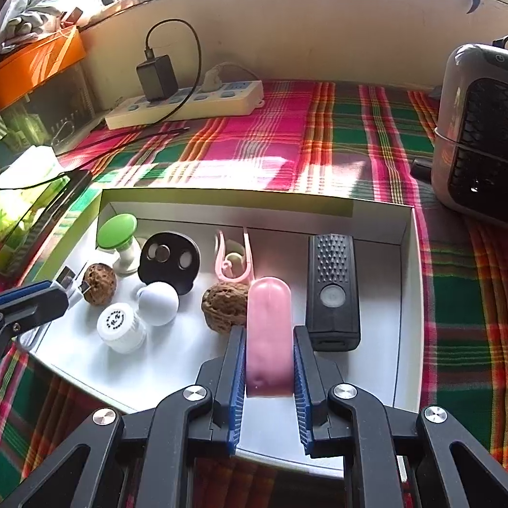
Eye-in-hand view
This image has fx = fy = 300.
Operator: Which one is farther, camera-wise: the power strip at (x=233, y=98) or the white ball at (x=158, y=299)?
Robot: the power strip
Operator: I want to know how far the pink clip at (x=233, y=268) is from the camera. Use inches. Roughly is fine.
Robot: Close to 7in.
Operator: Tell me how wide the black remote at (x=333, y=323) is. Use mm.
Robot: My estimate is 26mm.
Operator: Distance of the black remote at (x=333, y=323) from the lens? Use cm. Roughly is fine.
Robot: Depth: 14cm.
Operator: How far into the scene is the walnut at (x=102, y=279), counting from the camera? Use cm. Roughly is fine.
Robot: Around 17cm.
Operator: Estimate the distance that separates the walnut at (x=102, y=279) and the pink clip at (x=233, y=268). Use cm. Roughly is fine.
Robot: That's roughly 9cm.
